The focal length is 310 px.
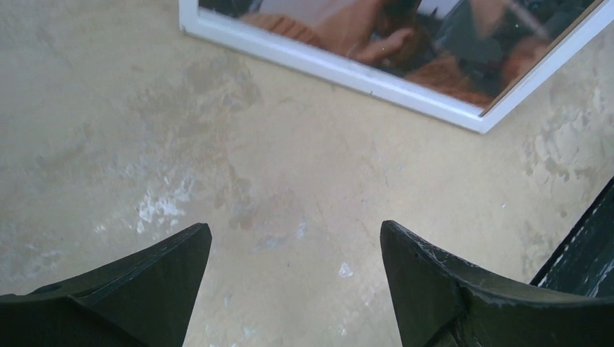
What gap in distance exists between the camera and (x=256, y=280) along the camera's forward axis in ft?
1.09

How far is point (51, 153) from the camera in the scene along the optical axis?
0.31m

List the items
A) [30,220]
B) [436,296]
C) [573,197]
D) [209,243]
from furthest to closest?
[573,197] > [30,220] > [209,243] > [436,296]

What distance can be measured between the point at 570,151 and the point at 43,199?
70.9cm

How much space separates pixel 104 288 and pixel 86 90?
353 millimetres

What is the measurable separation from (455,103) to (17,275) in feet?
1.73

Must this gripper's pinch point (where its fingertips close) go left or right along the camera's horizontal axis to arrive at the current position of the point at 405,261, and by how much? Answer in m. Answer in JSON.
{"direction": "right", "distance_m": 0.042}

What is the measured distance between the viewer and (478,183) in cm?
43.5

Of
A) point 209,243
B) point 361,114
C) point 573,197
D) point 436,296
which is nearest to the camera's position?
point 436,296

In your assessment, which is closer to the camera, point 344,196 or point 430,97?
point 344,196

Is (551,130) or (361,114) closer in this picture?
(361,114)

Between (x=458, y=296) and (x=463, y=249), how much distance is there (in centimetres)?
37.3

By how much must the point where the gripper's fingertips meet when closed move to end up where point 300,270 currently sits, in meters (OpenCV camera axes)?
(-0.005, 0.079, 0.198)

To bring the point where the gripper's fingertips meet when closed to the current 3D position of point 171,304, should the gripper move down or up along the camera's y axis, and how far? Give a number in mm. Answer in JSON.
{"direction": "down", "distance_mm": 18}

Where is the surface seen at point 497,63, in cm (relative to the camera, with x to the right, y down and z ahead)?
(22.2, -13.5, 36.7)

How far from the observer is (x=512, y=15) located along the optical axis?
0.32 metres

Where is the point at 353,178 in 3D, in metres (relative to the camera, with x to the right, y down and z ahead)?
(0.053, 0.002, 0.390)

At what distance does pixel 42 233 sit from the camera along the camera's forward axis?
0.30 meters

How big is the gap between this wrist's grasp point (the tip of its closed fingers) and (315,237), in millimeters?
216

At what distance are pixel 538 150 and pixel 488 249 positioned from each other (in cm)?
19.2

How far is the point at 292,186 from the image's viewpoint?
14.47 inches

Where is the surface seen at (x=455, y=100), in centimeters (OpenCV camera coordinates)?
(19.7, -10.4, 42.3)

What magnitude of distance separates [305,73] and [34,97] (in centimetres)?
30.2

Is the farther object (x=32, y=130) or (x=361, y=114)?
(x=361, y=114)

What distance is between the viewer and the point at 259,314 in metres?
0.33

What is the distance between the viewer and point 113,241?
0.31m

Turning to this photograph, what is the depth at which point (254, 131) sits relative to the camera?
373 mm
